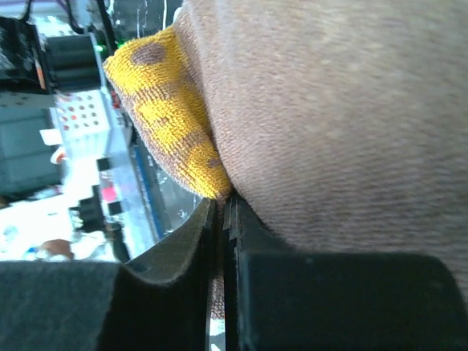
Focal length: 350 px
Input: how far till the fingertips are even with the yellow towel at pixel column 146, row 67
Output: 1.6 inches.
Input: Does the end effector need a leftward or rightward shift to align with the yellow towel?
Output: Left.
